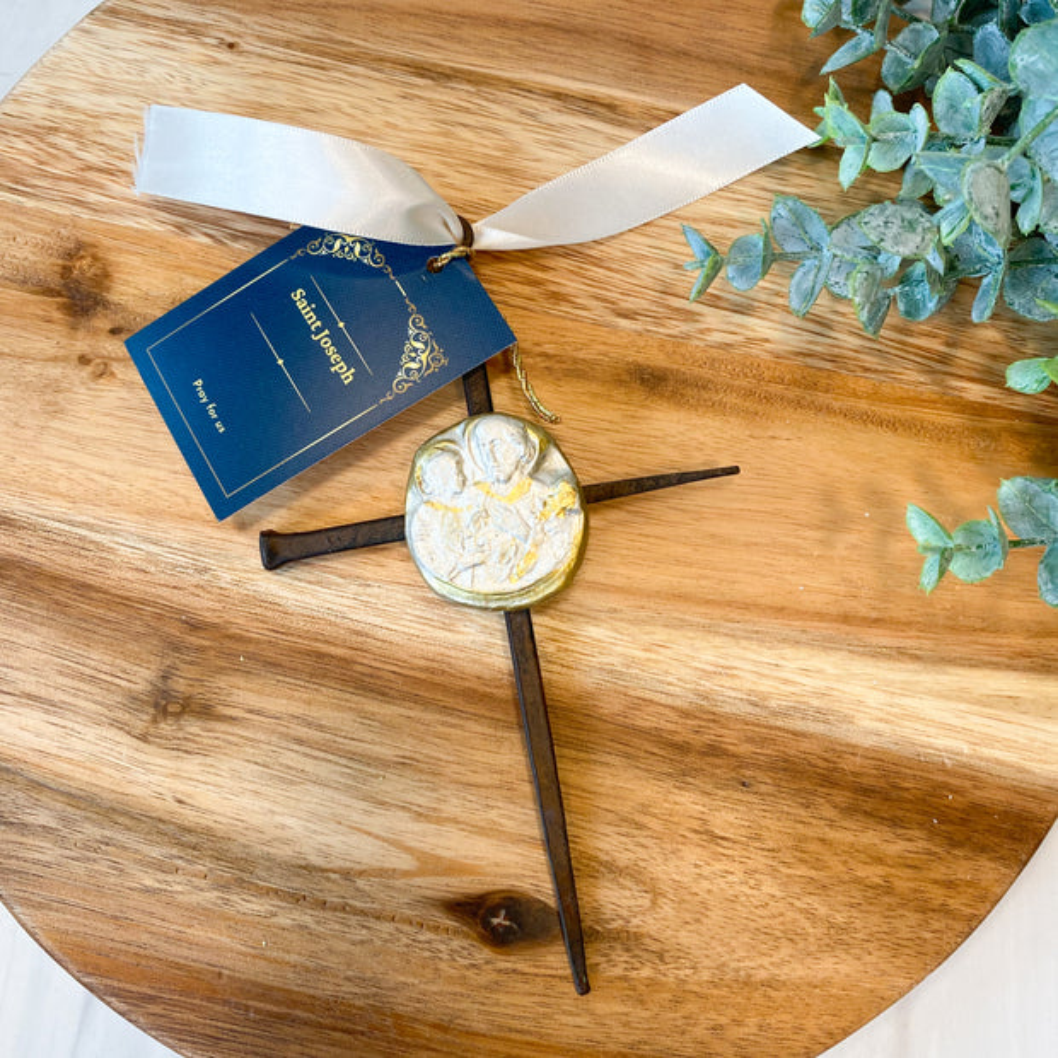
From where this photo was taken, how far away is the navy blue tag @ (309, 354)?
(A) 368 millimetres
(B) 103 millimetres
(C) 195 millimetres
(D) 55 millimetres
(A) 368 millimetres
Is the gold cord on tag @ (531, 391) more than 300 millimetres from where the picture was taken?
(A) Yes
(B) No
(A) Yes
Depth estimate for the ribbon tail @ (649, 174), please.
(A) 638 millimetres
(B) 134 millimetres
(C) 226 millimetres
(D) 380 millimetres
(D) 380 millimetres
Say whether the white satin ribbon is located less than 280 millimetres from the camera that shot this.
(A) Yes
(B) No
(B) No
